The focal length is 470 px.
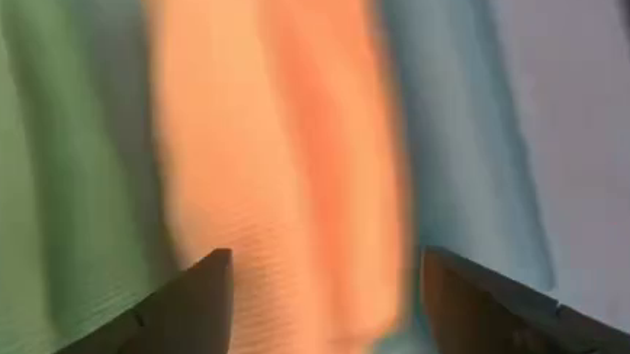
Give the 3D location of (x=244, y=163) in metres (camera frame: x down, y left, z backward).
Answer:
(-0.004, 0.019, -0.124)

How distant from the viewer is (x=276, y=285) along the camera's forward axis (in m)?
0.121

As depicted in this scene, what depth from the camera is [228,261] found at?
0.096 m

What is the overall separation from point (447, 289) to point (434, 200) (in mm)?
91

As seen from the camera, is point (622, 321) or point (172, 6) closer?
point (172, 6)

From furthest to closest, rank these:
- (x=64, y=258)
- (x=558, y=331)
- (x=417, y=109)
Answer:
(x=417, y=109), (x=64, y=258), (x=558, y=331)

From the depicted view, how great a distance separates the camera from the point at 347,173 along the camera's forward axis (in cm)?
14.5

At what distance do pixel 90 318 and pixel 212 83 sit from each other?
71 millimetres

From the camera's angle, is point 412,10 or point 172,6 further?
point 412,10

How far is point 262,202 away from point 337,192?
0.093ft

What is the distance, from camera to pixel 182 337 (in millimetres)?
67

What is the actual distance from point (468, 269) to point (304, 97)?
0.072 meters

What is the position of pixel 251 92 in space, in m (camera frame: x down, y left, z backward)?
(-0.023, 0.017, -0.128)

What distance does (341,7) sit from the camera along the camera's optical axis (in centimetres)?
15.6

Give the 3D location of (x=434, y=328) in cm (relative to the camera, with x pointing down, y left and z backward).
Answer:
(3.2, -2.5, -10.0)

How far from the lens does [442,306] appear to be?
96 mm

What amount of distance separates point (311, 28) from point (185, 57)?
0.144 feet

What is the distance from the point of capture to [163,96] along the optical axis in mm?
124

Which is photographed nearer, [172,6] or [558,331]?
[558,331]

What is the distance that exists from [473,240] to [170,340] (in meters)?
0.149

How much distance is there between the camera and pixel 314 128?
14.2cm

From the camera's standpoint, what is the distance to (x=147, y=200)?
140mm

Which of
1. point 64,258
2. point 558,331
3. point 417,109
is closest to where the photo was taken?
point 558,331
